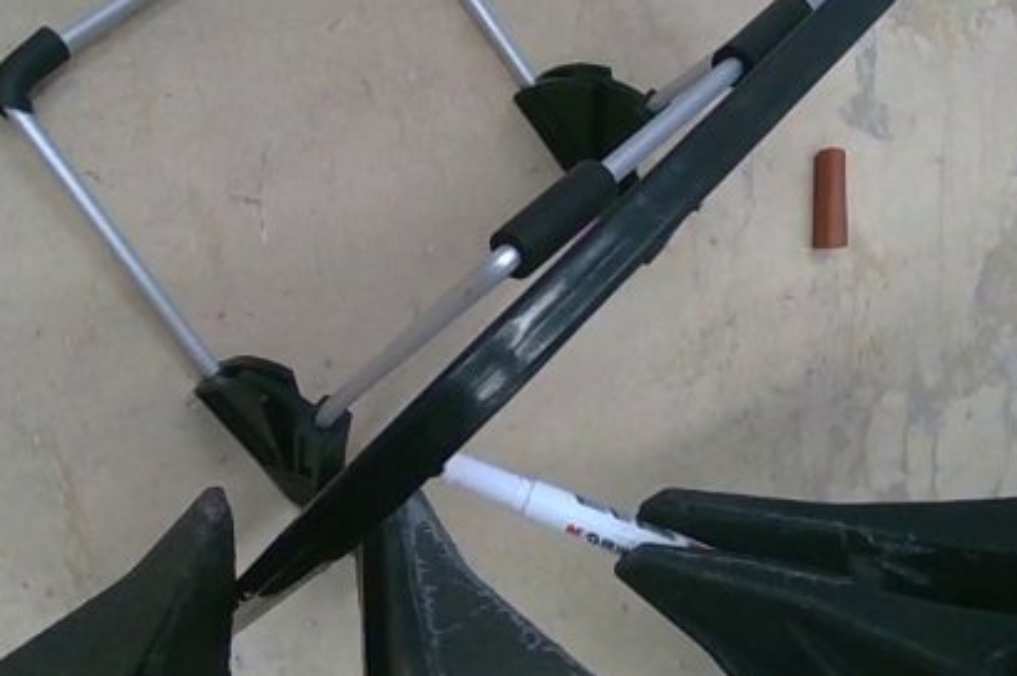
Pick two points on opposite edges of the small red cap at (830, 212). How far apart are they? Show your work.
True span ≈ 4.1 cm
Edges: (830, 147), (830, 249)
Span in pixels = 249 − 147 = 102 px
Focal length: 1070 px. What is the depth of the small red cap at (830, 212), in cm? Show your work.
Depth = focal length × true span / span in pixels = 1070 × 4.1 / 102 = 43.0 cm
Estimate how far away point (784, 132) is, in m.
0.427
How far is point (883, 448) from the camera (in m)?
0.435
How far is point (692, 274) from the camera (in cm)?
39.5
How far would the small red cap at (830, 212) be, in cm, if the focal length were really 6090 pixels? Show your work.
Depth = focal length × true span / span in pixels = 6090 × 4.1 / 102 = 244.8 cm
